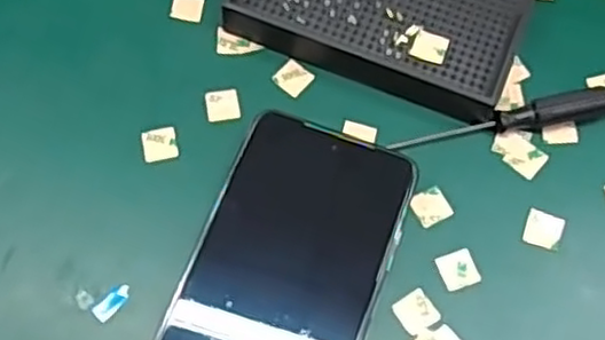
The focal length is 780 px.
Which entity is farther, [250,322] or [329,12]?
[329,12]

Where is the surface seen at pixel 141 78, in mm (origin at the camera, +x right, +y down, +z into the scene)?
(-79, -45, 378)

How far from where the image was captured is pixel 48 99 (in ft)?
1.22

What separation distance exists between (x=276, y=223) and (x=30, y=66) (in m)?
0.15

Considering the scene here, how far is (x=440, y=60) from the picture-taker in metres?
0.37

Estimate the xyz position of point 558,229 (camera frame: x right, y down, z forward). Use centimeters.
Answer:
(11.3, 2.6, 35.3)

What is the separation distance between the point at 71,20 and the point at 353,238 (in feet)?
0.60

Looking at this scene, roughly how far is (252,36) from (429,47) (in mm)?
86

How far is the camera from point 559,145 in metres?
0.37

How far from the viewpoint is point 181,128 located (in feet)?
1.21

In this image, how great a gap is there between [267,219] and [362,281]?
0.05m

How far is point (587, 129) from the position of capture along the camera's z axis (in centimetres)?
37.2

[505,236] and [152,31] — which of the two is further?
[152,31]

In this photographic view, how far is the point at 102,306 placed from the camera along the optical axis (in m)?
0.34

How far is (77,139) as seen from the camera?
366mm

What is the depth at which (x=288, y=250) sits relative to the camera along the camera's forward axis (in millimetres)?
337

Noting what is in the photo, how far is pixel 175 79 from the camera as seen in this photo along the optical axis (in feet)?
1.24

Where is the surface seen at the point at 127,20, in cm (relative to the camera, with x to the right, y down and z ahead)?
(-8.9, -7.7, 39.2)

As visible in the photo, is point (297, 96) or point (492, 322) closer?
point (492, 322)

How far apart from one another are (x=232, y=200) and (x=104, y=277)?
0.213 feet

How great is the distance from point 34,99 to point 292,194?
13.6cm
